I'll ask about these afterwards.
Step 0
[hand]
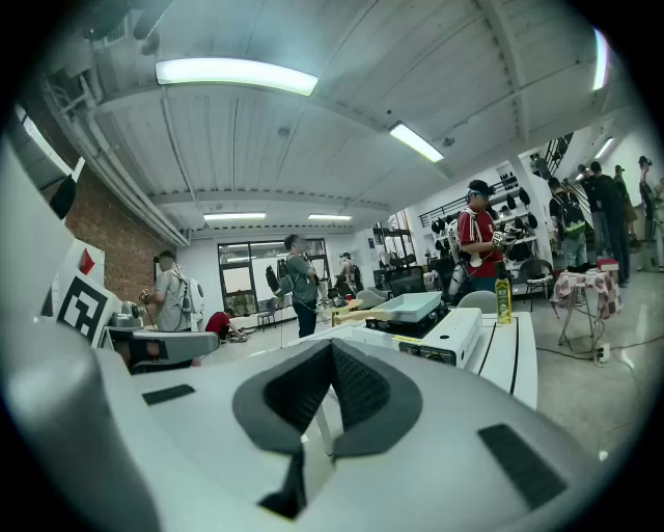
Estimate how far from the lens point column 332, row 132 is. 1.62 m.
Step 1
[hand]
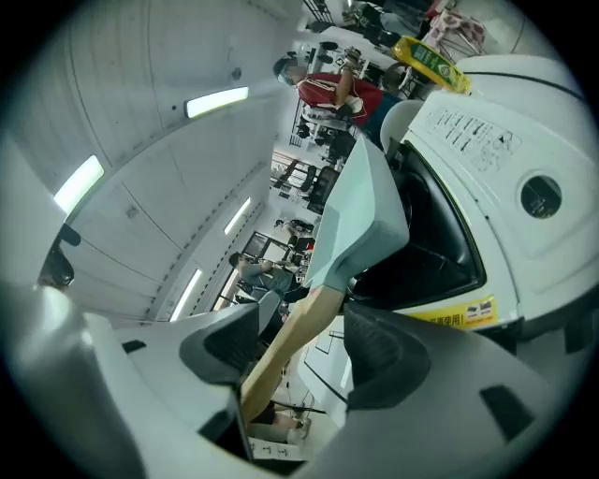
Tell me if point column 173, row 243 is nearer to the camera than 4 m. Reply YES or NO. YES.
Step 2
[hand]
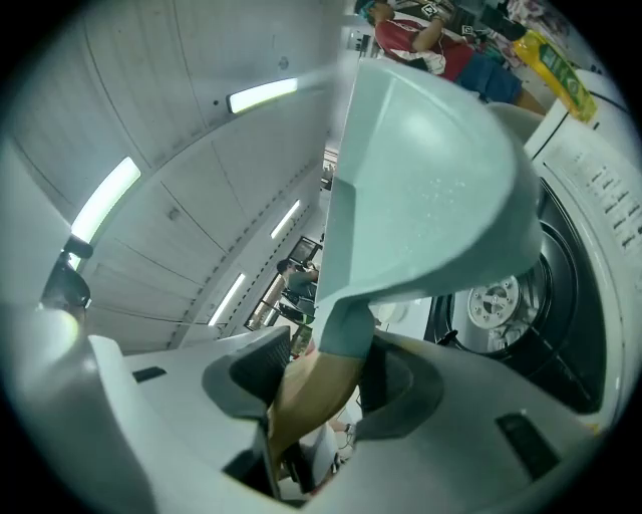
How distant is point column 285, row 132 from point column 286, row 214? 1.60 m.
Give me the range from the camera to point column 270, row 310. 3.93 m.
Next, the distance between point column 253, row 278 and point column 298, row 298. 2.79 m.
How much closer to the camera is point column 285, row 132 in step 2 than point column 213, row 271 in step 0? 1.36 m.
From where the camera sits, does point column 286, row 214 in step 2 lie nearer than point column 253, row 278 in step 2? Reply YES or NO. YES.
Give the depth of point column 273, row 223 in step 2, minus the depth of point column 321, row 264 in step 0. -1.41 m.
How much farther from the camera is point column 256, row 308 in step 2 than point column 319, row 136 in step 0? 2.24 m.
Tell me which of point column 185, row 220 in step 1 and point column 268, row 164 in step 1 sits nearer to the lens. Point column 185, row 220 in step 1.
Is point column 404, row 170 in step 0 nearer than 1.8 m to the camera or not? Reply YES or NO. NO.
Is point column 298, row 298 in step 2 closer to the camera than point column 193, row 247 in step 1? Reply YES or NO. YES.
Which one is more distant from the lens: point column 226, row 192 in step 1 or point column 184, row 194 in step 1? Point column 226, row 192 in step 1.
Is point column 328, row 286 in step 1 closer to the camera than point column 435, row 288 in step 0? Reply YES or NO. YES.
